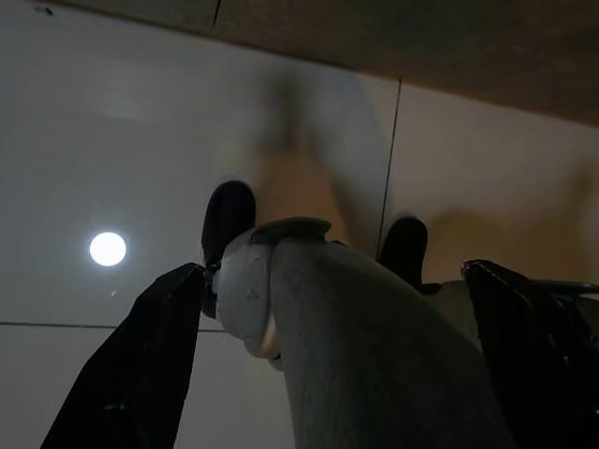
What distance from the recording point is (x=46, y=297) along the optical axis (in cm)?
55.3

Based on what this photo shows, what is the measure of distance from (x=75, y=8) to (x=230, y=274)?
1.424ft

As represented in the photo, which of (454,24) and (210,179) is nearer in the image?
(454,24)

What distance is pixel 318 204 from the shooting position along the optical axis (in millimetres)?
618

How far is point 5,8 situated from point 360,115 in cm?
45.3

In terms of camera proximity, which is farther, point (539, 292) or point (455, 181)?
point (455, 181)

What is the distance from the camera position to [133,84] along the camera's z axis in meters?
0.541

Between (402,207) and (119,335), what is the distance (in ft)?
1.978

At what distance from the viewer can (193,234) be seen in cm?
58.3

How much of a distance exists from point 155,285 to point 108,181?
506 mm

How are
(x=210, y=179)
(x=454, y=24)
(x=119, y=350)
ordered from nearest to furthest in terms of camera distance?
(x=119, y=350), (x=454, y=24), (x=210, y=179)

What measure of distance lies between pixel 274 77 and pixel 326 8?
0.561ft

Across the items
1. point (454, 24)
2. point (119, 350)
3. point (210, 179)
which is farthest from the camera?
point (210, 179)

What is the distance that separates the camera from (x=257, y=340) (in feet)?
0.877

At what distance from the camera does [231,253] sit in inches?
11.57

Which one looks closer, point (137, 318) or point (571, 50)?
point (137, 318)

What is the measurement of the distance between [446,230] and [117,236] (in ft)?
1.573

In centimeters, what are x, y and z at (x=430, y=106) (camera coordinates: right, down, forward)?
(19.9, -18.0, 65.3)

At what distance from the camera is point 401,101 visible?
2.095 feet

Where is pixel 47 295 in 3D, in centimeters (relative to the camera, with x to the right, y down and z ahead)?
(-31.8, 8.9, 55.3)

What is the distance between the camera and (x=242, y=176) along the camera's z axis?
1.923 feet

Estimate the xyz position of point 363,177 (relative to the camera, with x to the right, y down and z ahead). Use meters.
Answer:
(0.094, -0.069, 0.632)

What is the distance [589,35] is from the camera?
15.94 inches
